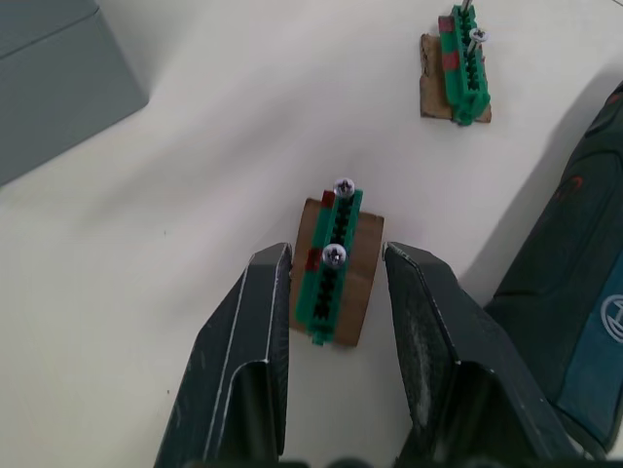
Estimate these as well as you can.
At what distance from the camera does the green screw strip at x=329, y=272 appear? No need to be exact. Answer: 11 centimetres
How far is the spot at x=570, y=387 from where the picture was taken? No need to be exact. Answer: 8 centimetres
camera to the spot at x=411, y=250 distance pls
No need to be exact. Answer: 10 centimetres
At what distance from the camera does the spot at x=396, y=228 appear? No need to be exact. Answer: 13 centimetres
